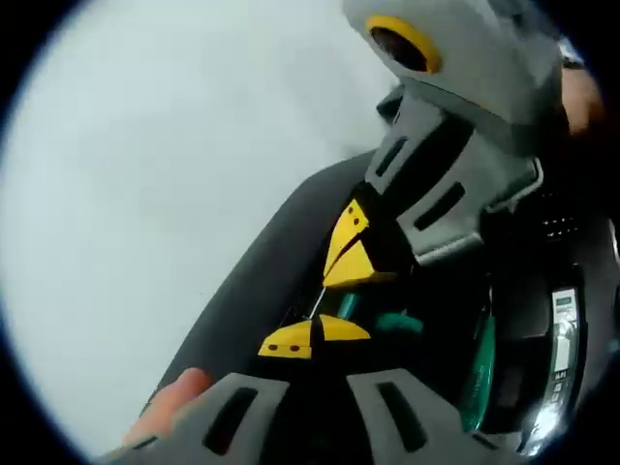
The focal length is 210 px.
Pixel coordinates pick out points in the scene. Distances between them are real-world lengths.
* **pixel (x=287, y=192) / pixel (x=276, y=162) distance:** 0.082 m.
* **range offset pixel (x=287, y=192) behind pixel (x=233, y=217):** 0.105 m.
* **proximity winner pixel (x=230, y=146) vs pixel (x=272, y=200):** Pixel (x=230, y=146).
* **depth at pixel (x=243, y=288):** 0.259 m.
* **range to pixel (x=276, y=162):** 0.488 m.
